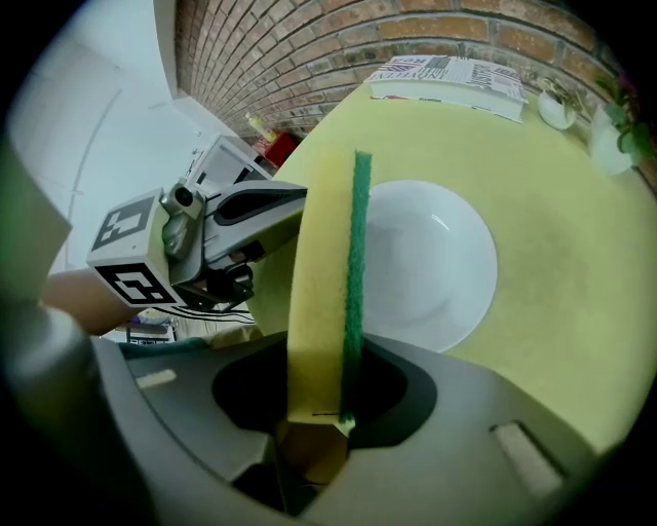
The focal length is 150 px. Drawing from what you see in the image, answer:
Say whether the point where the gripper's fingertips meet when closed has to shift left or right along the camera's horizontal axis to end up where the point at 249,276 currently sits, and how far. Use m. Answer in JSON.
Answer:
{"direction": "left", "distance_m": 0.082}

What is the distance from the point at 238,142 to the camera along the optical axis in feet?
5.237

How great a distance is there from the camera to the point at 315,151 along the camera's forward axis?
8.79 inches

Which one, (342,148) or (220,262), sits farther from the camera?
(342,148)

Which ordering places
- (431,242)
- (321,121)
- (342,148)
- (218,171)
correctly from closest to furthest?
(431,242) < (342,148) < (321,121) < (218,171)

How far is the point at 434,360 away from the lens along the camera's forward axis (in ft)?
0.187

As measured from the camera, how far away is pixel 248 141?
151.5cm

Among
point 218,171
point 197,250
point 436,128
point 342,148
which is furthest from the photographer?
point 218,171

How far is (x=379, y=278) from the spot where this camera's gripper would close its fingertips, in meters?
0.065

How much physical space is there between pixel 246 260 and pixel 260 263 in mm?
92

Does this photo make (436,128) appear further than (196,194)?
Yes

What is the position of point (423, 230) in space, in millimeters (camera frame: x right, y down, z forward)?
(82, -23, 121)

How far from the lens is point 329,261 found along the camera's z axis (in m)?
0.081

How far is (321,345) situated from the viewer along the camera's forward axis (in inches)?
2.77

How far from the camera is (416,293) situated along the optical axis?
11.4cm

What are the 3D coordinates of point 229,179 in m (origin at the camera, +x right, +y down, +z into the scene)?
(-1.456, -1.151, 1.913)

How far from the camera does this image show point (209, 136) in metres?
1.332

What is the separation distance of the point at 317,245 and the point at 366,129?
0.219 metres

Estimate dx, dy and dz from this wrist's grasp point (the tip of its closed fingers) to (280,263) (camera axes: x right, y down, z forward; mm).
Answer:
(-53, -46, 85)

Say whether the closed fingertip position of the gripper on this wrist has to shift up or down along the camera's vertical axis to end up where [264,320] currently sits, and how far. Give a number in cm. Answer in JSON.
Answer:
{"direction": "down", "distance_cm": 2.7}

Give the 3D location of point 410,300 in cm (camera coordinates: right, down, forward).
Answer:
(6.5, 3.4, 11.4)

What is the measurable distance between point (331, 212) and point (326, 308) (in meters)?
0.054

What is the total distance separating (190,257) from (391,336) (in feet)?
0.538

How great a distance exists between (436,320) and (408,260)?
53mm

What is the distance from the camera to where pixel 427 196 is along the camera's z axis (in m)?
0.120

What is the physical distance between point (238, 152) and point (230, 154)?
0.808 metres

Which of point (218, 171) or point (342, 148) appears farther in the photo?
point (218, 171)
